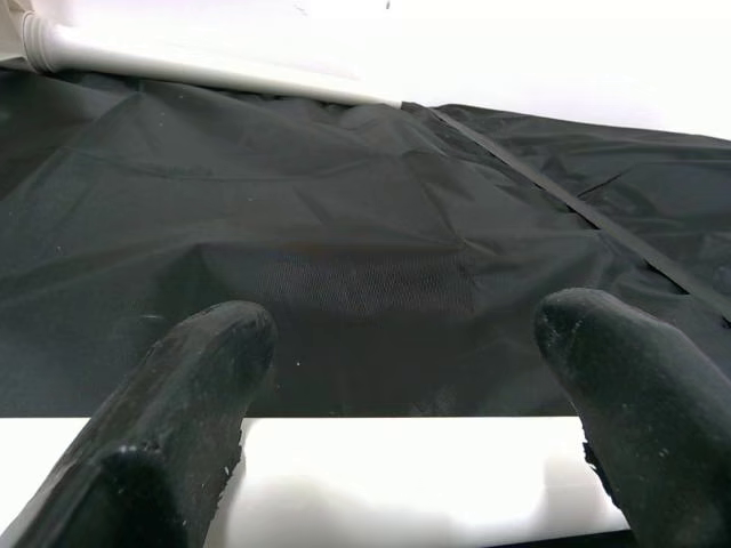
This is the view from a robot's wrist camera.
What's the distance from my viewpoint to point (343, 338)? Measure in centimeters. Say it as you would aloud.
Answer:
Seventeen centimetres
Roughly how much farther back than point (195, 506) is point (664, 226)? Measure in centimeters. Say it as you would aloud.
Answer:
Twenty-four centimetres
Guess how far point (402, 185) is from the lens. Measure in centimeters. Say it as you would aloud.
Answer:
Twenty-eight centimetres
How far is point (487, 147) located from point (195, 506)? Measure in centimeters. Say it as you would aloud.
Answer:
Forty-three centimetres
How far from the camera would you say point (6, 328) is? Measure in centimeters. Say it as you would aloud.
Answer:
Fourteen centimetres
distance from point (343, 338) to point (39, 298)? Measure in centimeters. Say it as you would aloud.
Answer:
Ten centimetres
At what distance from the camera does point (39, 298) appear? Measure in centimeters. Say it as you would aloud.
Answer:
Fifteen centimetres
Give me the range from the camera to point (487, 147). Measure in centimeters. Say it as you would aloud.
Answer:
Forty-four centimetres
